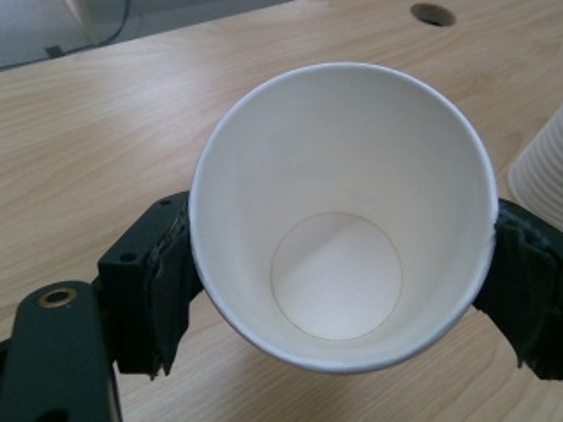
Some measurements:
<question>I need the width of the single paper cup. Report lengths in inches. Leave out the unit.</question>
<answer>2.7</answer>
<question>Camera-to-single paper cup range (inches)? Leave out the unit.</question>
<answer>5.8</answer>
